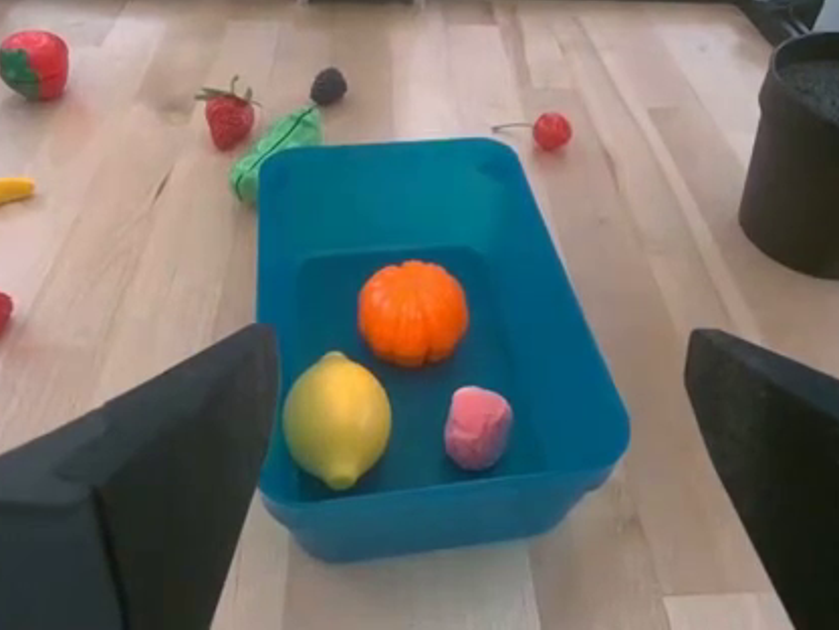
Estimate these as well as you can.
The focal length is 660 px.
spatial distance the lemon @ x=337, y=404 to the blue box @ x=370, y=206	133 millimeters
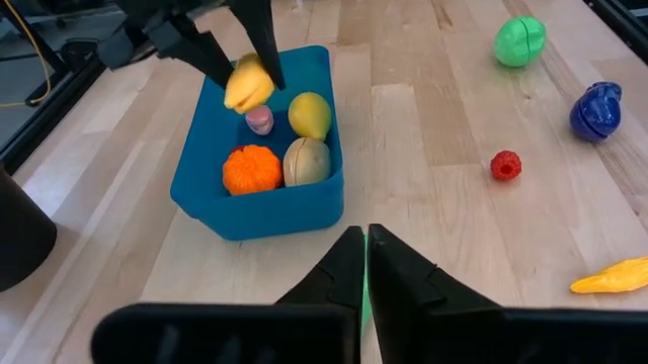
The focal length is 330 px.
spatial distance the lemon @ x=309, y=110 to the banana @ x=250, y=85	73 millimeters
